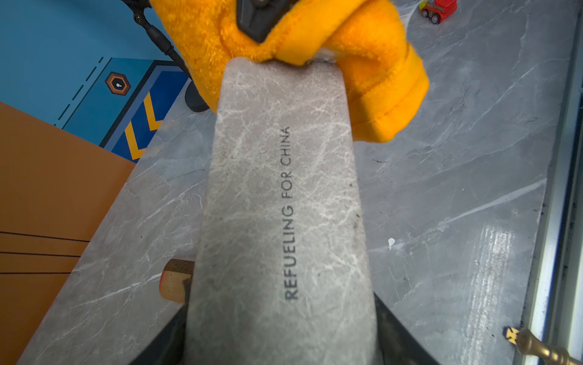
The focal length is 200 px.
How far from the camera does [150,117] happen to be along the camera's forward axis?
1.747 feet

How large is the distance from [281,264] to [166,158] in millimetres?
496

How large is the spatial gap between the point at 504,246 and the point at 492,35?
28.9 cm

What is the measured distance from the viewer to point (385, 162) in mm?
297

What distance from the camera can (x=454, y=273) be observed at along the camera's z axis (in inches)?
9.02

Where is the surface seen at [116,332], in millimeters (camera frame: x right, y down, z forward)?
(-303, 257, 365)

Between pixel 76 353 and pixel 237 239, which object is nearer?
pixel 237 239

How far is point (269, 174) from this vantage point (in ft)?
0.306

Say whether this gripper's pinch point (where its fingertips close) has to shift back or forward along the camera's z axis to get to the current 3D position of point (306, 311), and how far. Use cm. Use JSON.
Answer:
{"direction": "back", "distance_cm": 2.6}

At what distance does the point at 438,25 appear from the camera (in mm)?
343

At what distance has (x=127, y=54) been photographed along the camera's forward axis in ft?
1.508

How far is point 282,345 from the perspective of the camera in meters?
0.064

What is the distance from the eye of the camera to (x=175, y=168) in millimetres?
456

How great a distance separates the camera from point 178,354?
0.071 meters

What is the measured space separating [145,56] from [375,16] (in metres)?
0.584

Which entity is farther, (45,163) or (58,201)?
(58,201)

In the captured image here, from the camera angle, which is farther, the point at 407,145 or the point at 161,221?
the point at 161,221

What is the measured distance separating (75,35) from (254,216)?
560 mm

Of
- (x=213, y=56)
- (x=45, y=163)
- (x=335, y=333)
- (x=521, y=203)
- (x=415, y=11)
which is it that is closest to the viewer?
(x=335, y=333)

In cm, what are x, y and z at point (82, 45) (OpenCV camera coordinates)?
(-39.6, -24.4, 39.7)

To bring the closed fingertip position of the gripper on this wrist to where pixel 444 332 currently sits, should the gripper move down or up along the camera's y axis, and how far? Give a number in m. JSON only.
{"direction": "down", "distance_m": 0.101}

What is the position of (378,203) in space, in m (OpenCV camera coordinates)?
(0.129, 0.031, 0.282)

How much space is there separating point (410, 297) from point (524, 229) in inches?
5.49

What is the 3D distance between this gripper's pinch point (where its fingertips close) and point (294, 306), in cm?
2.8

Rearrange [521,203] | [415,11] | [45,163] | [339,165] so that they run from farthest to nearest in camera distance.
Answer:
[45,163], [415,11], [521,203], [339,165]

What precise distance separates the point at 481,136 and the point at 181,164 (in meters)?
0.521

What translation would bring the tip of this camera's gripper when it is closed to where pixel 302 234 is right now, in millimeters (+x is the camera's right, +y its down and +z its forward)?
(7, -30, -15)
